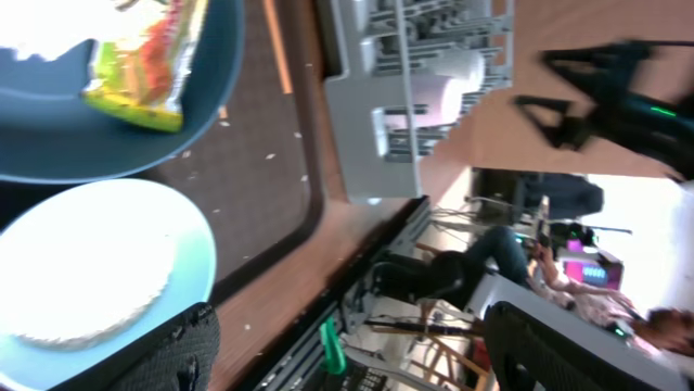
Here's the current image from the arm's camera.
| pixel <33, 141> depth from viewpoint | 178 mm |
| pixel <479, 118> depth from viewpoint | 888 mm |
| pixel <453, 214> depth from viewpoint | 3015 mm |
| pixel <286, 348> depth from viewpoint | 376 mm |
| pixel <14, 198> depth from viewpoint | 188 mm |
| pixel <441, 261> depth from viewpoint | 451 mm |
